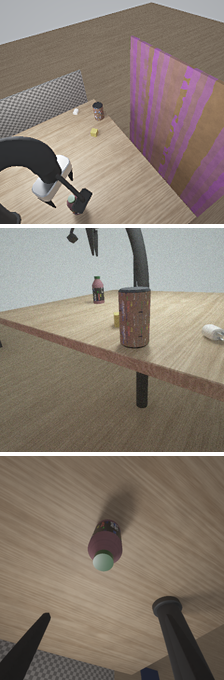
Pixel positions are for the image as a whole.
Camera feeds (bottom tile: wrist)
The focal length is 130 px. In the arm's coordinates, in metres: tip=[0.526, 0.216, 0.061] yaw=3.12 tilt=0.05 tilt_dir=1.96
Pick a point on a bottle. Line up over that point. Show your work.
Bottle: pixel (105, 545)
Going straight down, the gripper lands at: (110, 561)
Gap right in the picture ~ -0.007 m
Gap up in the picture ~ 0.015 m
Picture right, in the arm's axes = (cos(yaw), sin(yaw)) = (cos(3.12), sin(3.12)) = (-1.000, 0.022)
Picture up, in the arm's axes = (-sin(yaw), cos(yaw)) = (-0.022, -1.000)
Move = gap right * picture right + gap up * picture up = -0.007 * (-1.000, 0.022) + 0.015 * (-0.022, -1.000) = (0.007, -0.015) m
Target = tip + move = (0.526, 0.216) + (0.007, -0.015) = (0.533, 0.201) m
Distance to move = sqrt(0.007**2 + (-0.015)**2) = 0.017 m
Lined up before moving (within 0.02 m)? 0.017 < 0.02, so yes
